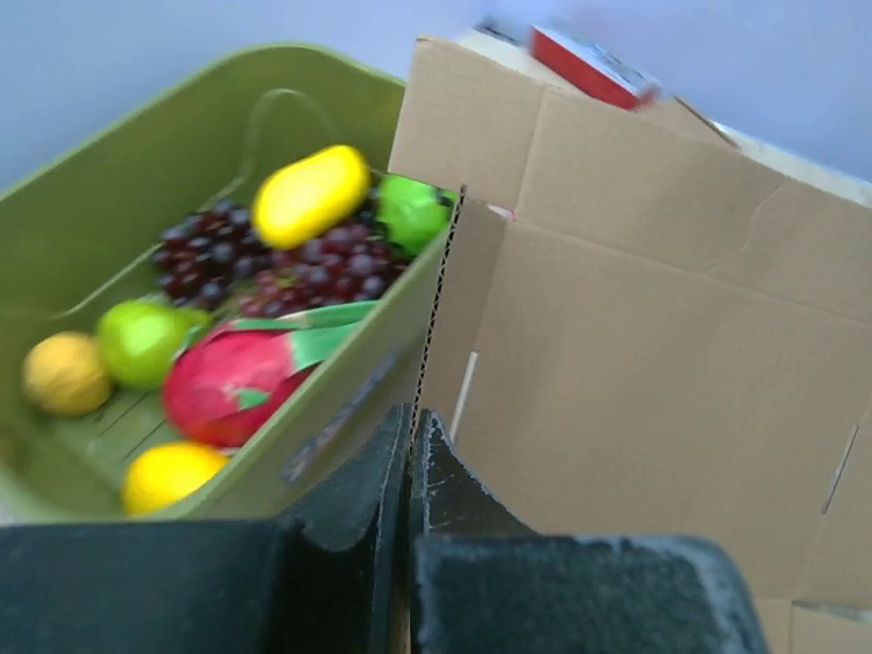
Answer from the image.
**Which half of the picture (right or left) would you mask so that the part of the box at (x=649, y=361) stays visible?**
Left.

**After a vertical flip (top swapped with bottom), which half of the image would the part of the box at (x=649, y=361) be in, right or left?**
Right.

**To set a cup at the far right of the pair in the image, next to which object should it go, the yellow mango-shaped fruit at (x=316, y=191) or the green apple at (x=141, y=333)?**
The yellow mango-shaped fruit.

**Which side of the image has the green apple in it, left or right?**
Left.

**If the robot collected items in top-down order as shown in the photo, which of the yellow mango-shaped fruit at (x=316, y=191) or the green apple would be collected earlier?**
The yellow mango-shaped fruit.

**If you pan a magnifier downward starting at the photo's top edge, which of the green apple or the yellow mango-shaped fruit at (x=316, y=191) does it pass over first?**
The yellow mango-shaped fruit.

